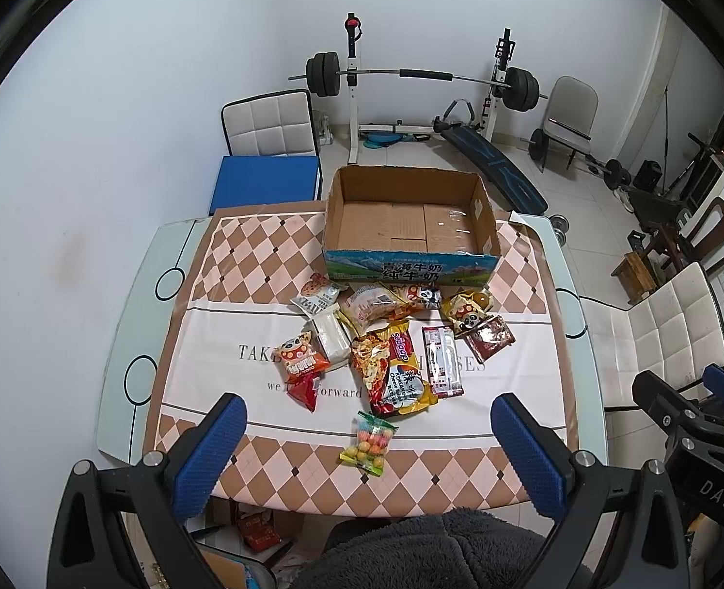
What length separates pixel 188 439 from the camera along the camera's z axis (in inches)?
3.02

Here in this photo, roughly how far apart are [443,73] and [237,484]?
2052mm

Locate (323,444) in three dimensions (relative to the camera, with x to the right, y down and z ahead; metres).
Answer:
(-0.062, 0.236, 0.424)

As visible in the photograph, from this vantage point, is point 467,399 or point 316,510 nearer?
point 316,510

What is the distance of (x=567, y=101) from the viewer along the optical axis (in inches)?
55.81

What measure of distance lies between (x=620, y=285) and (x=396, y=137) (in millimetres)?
1860

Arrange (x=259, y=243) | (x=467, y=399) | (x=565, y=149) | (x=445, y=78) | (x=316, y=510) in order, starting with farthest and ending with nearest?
1. (x=565, y=149)
2. (x=445, y=78)
3. (x=259, y=243)
4. (x=467, y=399)
5. (x=316, y=510)

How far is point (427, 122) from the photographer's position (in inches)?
76.97

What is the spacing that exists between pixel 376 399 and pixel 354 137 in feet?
6.337

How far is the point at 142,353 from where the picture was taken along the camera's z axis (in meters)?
0.511

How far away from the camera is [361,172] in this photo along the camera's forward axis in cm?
59.0

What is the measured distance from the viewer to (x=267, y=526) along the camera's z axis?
2.473 ft

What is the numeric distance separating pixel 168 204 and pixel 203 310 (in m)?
0.474

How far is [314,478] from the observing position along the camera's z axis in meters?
0.396

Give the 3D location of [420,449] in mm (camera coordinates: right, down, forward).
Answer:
(91, 242, 415)

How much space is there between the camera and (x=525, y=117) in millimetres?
1786

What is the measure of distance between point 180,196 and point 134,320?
47.2 centimetres

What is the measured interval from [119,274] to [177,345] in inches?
11.22

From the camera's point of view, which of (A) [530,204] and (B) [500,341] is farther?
(A) [530,204]

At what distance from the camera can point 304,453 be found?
41.7cm

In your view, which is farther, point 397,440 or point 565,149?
point 565,149

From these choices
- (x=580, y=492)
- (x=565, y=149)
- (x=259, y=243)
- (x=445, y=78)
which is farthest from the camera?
(x=565, y=149)

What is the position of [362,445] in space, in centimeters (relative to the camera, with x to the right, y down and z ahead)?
(-0.1, 22.3, 39.9)
